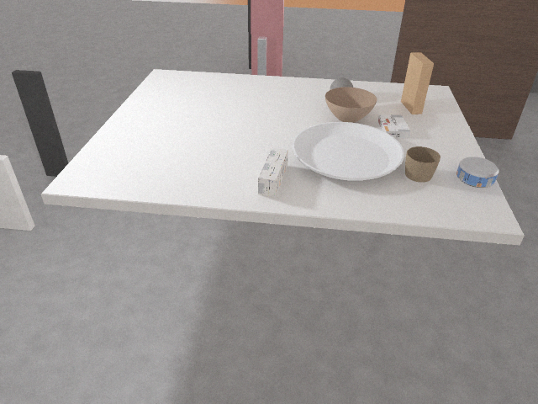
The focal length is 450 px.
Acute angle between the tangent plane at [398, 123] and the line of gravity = 90 deg
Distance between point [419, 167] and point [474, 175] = 12.3 centimeters
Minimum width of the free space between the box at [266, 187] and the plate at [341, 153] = 1.7 centimeters
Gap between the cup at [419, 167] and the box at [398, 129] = 14.2 centimeters
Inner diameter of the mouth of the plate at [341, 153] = 26.2 centimeters
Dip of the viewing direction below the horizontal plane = 37 deg
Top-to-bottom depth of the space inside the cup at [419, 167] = 5.3 centimeters
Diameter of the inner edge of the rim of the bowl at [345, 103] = 14.1 centimeters
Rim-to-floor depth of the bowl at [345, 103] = 5.8 centimeters
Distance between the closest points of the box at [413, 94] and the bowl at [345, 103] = 11.9 centimeters
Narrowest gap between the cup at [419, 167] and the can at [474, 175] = 5.2 centimeters
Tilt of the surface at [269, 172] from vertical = 90 deg
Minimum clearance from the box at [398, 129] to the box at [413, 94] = 6.4 centimeters
